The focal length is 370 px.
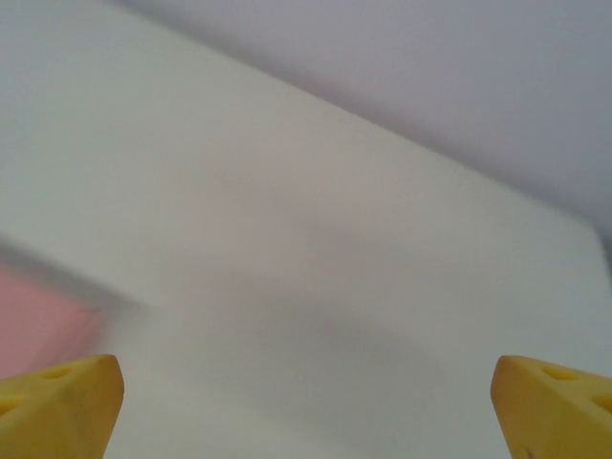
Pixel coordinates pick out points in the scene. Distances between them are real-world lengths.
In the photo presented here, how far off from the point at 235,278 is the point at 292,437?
0.119m

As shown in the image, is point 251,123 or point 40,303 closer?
point 40,303

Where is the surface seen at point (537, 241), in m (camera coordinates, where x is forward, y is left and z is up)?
(0.418, -0.260, -0.014)

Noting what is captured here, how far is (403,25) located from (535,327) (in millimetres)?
339

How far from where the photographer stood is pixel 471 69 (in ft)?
1.365

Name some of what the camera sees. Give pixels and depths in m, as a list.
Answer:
- pink box (33, 320): 0.237 m

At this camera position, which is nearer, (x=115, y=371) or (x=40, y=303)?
(x=115, y=371)

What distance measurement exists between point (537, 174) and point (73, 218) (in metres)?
0.520

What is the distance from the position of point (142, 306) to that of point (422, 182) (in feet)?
1.033

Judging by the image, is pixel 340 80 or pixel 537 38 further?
pixel 340 80

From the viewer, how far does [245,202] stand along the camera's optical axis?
0.340 m

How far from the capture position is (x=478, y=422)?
27.8 cm

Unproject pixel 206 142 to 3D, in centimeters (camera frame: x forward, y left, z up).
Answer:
(37.0, 10.1, 8.5)

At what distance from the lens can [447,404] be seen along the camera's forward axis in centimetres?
27.9

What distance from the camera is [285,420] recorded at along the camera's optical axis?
0.244 m

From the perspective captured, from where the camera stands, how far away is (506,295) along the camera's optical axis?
359 millimetres

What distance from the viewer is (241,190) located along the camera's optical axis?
347mm

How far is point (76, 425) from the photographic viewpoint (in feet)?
0.249
